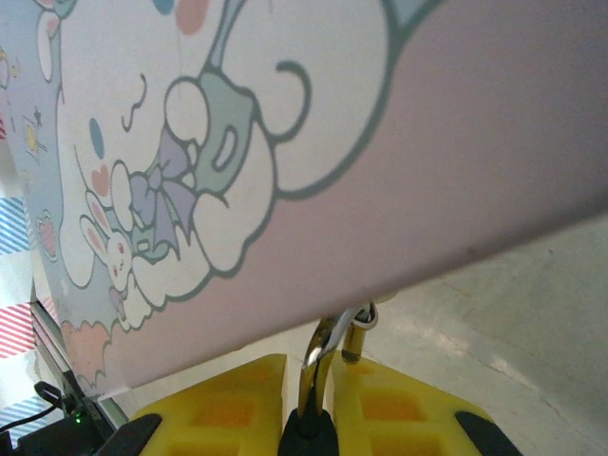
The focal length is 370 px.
Query: Checking: how far is the spot at 568,250 from my camera right now? [centimetres]
Result: Approximately 8.3 centimeters
Query: distance from camera to the spot at 419,323? [centimetres]
Result: Approximately 11.2 centimeters
Query: In this picture, how far from the camera is the spot at 555,305? [centimetres]
Result: Approximately 8.6 centimeters
Query: Let me know the depth of the spot at 421,309. [centimetres]
Result: Approximately 11.1 centimeters
